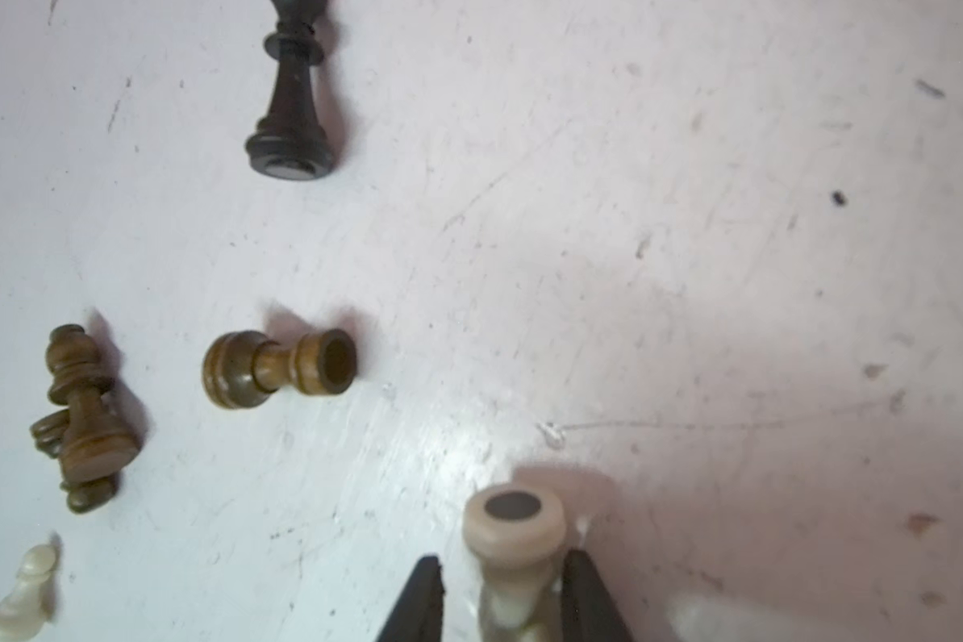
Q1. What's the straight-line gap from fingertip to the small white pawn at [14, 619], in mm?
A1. 172 millimeters.

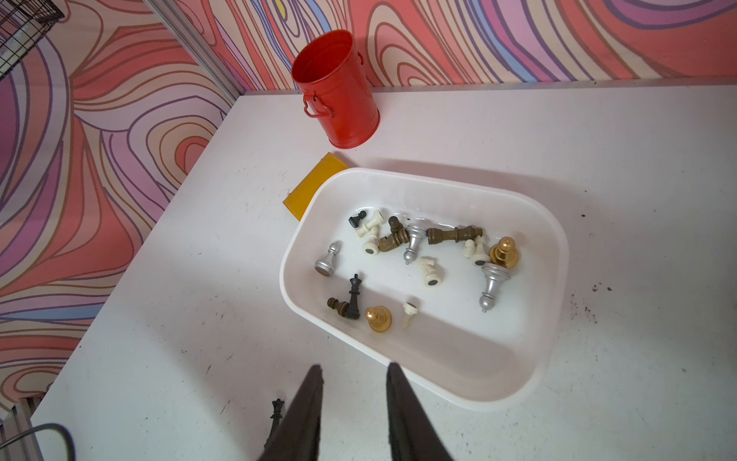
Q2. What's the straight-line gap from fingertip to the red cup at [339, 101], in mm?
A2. 344 millimeters.

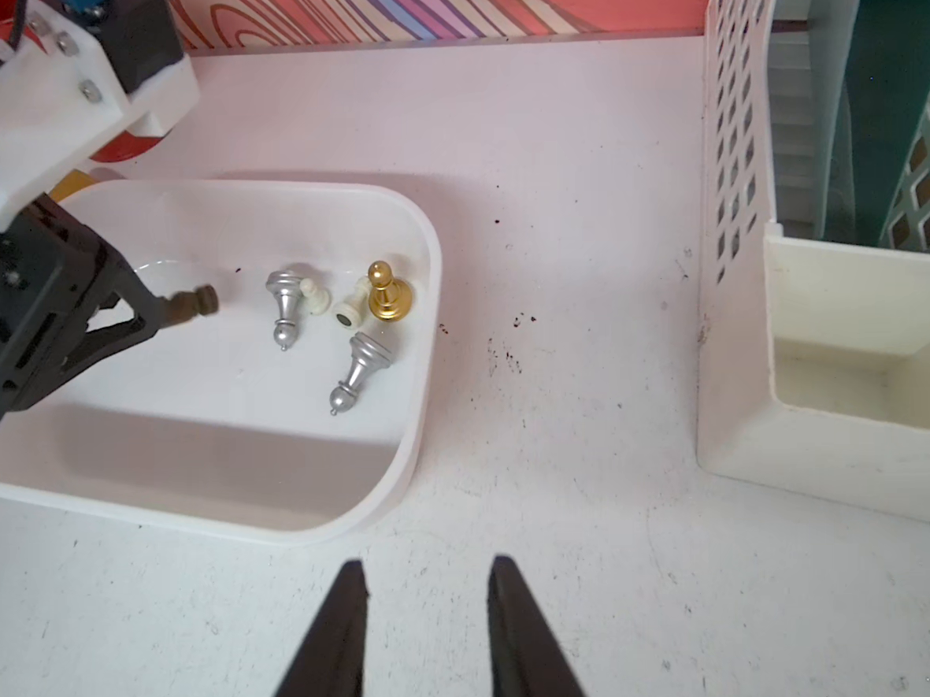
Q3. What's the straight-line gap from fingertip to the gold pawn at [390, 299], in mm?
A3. 219 millimeters.

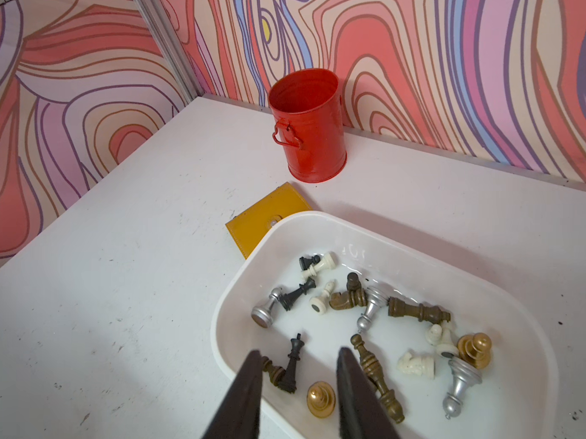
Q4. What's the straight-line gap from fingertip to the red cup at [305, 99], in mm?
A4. 386 millimeters.

